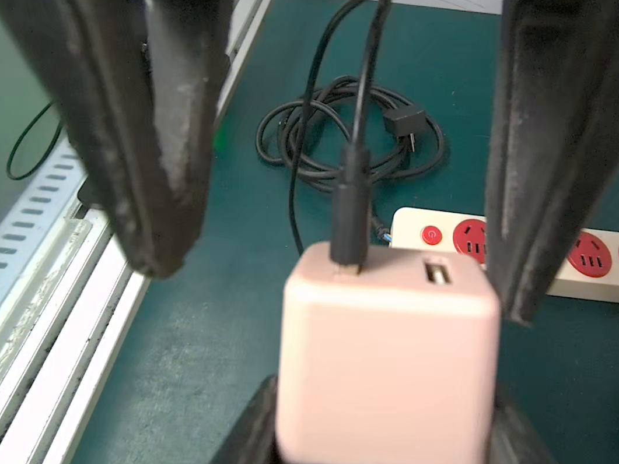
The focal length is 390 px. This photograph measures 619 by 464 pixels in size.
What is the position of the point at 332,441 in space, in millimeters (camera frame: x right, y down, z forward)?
(5, 35, 78)

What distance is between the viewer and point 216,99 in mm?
97

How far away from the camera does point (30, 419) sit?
0.295m

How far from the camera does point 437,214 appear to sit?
32.3 cm

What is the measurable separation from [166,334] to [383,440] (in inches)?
10.54

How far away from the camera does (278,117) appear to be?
425mm

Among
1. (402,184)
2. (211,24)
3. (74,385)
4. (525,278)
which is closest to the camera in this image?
(525,278)

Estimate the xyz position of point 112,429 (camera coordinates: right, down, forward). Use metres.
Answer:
(-0.120, 0.113, 0.289)

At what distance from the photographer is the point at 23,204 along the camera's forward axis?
377 mm

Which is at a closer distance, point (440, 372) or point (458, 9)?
point (440, 372)

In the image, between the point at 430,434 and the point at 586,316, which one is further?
the point at 586,316

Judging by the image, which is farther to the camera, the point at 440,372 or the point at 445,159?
the point at 445,159

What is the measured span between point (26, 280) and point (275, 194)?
19.4 cm

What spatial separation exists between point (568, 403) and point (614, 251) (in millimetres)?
120

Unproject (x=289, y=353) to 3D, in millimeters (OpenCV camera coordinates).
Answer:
(-3, 20, 77)

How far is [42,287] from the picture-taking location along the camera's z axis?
0.336 m

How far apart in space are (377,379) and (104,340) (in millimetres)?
292

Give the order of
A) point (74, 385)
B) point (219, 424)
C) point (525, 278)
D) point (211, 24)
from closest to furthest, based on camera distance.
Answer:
1. point (525, 278)
2. point (211, 24)
3. point (219, 424)
4. point (74, 385)

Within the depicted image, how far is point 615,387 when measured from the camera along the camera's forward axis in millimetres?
279

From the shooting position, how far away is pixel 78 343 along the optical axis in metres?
0.317

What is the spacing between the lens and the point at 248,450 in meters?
0.077

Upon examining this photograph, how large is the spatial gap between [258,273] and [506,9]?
0.278 m

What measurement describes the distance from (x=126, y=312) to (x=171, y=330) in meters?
0.037
